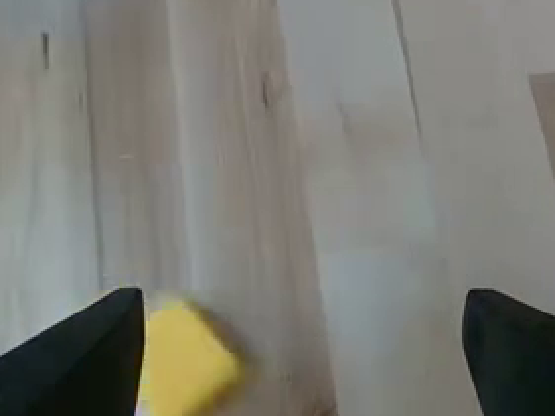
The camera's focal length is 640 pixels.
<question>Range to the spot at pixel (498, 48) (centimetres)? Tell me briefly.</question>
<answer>About 24.3 cm.</answer>
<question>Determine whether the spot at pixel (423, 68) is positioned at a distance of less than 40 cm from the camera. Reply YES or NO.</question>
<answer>YES.</answer>
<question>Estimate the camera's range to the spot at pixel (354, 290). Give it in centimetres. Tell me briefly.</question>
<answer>Roughly 22.0 cm.</answer>
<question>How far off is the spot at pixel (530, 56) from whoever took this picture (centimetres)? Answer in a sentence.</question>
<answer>It's roughly 24.2 cm from the lens.</answer>
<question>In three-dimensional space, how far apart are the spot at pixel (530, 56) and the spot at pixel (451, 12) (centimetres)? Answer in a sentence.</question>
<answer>The distance is about 3.4 cm.</answer>
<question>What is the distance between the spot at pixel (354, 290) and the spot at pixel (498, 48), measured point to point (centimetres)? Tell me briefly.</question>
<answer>Approximately 10.8 cm.</answer>
